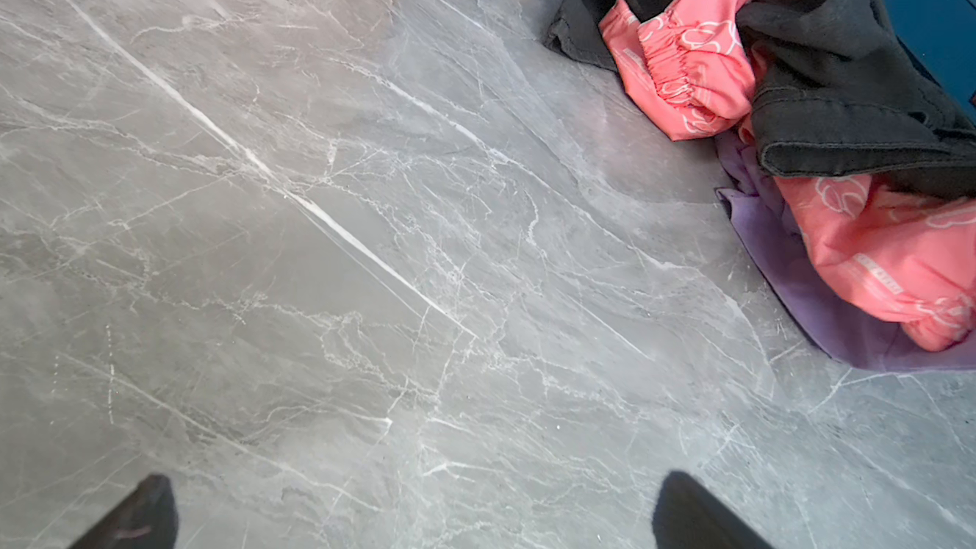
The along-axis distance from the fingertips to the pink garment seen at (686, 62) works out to 37cm.
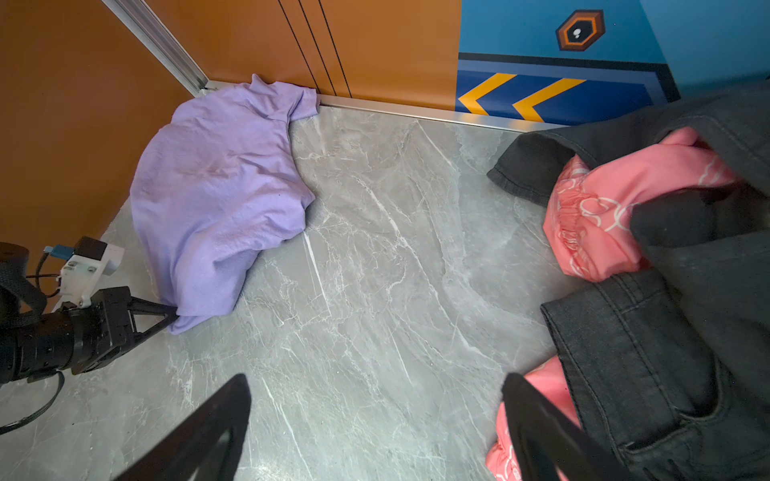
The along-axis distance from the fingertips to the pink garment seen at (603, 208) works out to 18cm.
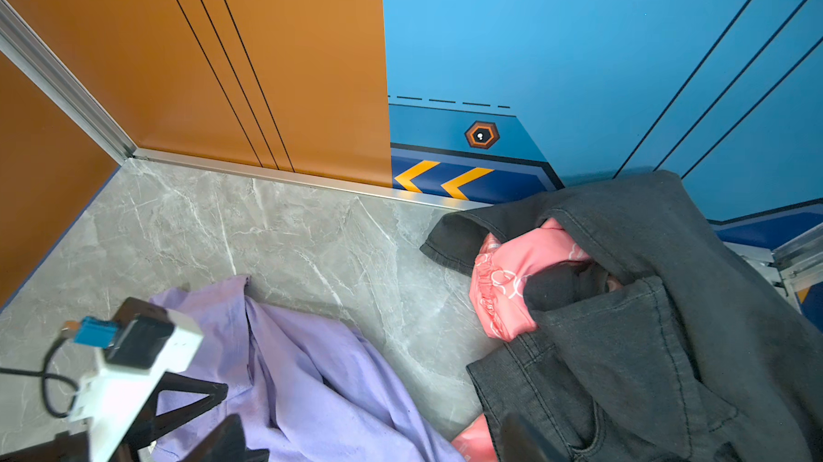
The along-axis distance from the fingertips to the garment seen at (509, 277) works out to 25cm.
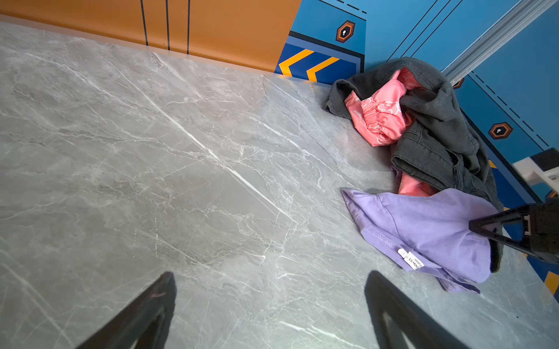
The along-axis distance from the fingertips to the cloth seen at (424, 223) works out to 19cm.
